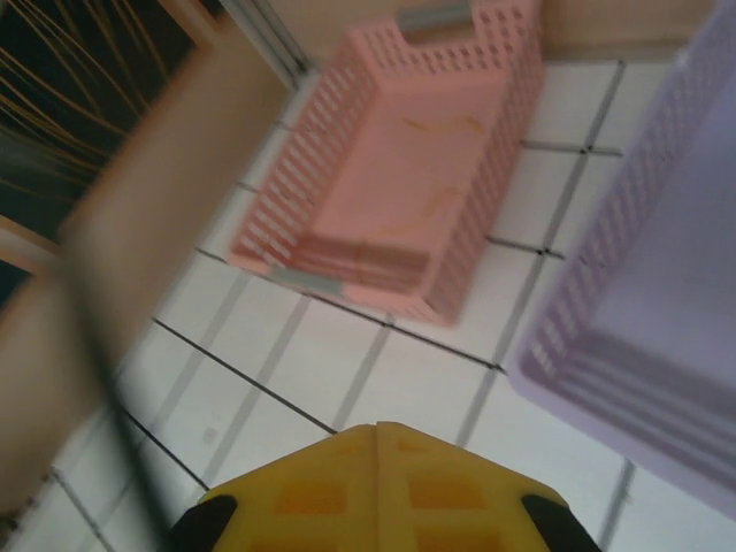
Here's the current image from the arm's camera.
Of the two, the spot at pixel [246, 329] and the spot at pixel [286, 105], which one is farther back?
Answer:
the spot at pixel [286, 105]
distance from camera to the spot at pixel [606, 526]? No need to be exact. Say it as you would aloud.
Answer:
twenty-six centimetres
which is nearer, the spot at pixel [496, 281] or the spot at pixel [66, 253]
Answer:
the spot at pixel [496, 281]
